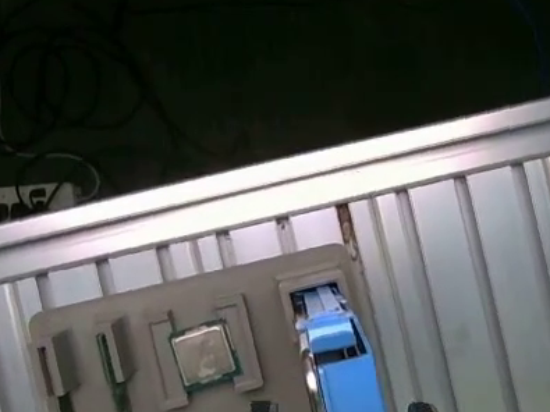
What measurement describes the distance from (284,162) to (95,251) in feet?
0.442

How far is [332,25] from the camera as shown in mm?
1188

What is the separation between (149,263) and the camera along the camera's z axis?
1.178 ft

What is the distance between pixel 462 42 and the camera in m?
1.184

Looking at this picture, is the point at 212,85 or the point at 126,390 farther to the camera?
the point at 212,85

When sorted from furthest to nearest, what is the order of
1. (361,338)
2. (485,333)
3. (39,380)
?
(485,333) → (39,380) → (361,338)

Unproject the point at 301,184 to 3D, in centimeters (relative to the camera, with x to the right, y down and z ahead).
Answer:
(1.8, -1.4, 35.9)

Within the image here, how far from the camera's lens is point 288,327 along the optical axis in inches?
13.56

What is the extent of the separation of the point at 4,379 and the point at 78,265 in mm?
87

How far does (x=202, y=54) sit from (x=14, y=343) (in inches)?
36.55

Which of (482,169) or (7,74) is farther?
(7,74)

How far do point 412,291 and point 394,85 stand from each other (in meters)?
0.904

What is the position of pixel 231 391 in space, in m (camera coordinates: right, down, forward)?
(-0.027, 0.117, 0.347)

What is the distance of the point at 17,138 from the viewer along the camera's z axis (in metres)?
1.207

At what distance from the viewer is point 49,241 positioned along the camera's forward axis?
14.28 inches

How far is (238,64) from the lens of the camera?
1190 mm

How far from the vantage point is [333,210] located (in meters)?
0.358

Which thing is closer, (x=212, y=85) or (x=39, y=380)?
(x=39, y=380)

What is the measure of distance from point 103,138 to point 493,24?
884 millimetres

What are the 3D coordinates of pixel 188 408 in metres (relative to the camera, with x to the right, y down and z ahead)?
(-0.054, 0.128, 0.348)

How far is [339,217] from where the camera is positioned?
1.181 ft

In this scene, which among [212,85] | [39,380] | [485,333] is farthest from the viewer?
[212,85]

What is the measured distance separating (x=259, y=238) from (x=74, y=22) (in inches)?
40.60
